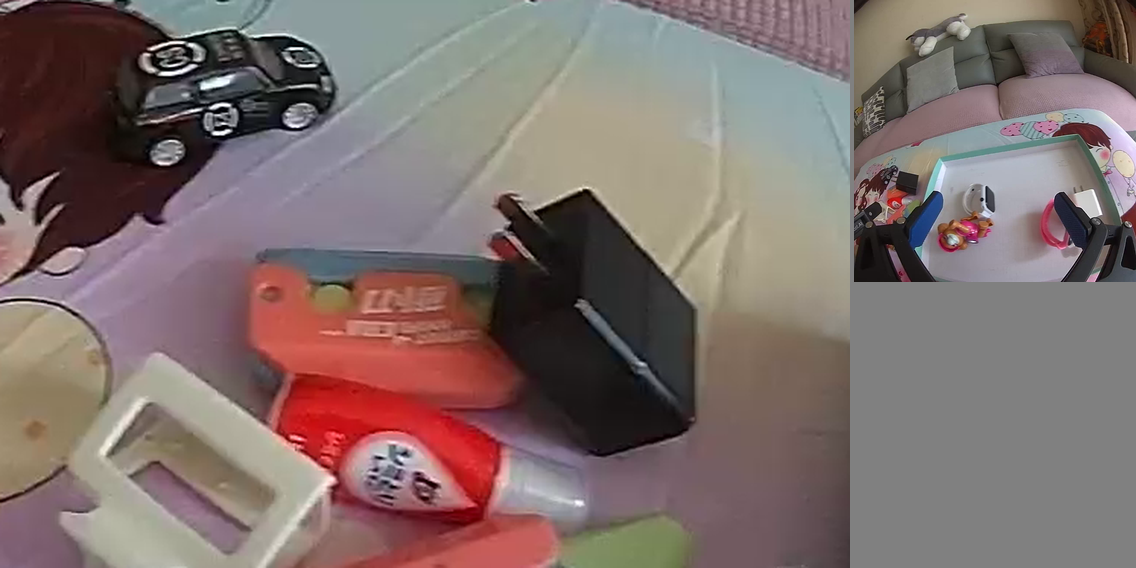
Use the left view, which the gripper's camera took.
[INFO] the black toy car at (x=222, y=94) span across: 35 mm
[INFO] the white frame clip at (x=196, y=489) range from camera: 197 mm
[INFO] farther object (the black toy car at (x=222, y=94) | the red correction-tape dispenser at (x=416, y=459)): The black toy car
